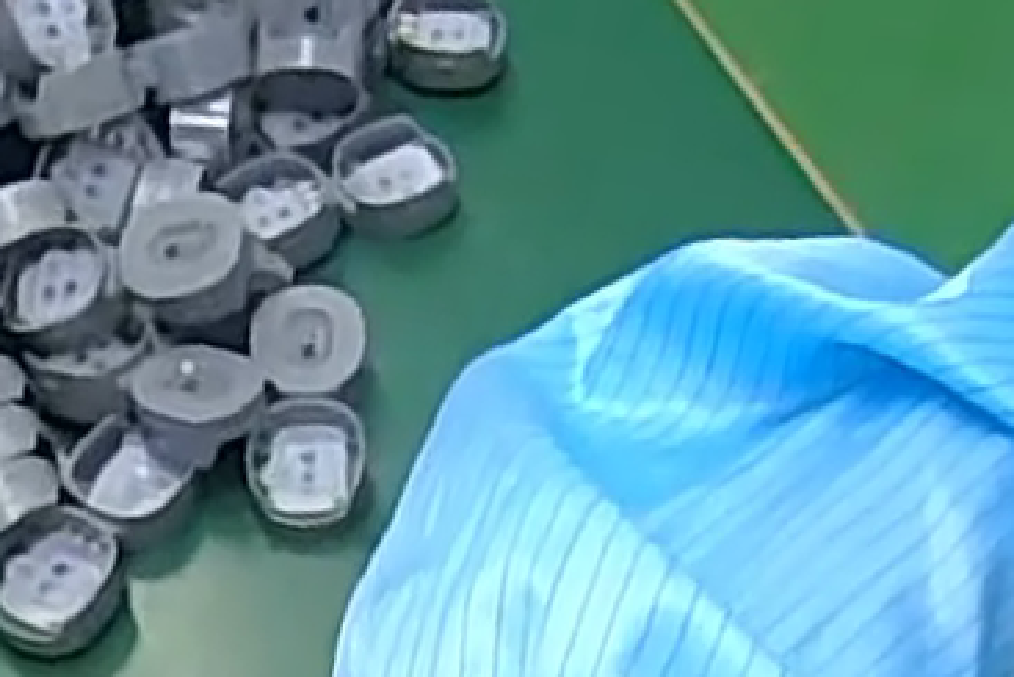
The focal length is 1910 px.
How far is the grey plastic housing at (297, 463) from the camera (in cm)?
41.3
